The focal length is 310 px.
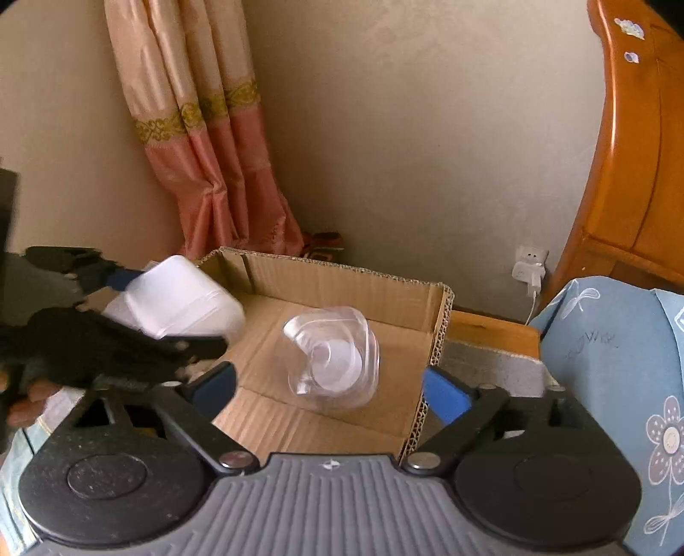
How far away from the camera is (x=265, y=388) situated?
27.8cm

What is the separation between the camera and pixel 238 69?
19.25 inches

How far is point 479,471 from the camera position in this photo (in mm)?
50

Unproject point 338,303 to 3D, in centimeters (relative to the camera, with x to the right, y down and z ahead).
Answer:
(0.8, 0.9, 32.4)

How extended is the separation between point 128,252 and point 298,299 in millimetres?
496

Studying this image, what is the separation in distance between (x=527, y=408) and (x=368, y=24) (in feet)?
2.467

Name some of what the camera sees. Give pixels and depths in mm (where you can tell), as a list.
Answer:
- white charger (530, 270): 720 mm
- box (342, 278): 301 mm
- blue flowered bedcover (620, 364)
- clear plastic container (334, 359)

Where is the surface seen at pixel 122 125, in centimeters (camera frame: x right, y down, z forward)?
(-42.6, -34.5, 48.1)

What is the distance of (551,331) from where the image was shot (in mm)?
552

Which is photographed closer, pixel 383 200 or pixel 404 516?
pixel 404 516

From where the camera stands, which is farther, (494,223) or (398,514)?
(494,223)

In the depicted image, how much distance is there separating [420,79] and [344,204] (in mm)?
411

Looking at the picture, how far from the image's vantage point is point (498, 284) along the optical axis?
2.740 ft

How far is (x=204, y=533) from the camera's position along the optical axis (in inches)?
1.40

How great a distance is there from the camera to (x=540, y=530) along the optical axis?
0.031 meters

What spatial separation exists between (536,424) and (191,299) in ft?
0.670

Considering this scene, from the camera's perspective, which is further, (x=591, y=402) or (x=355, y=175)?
(x=355, y=175)

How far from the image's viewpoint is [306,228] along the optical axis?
0.985 m
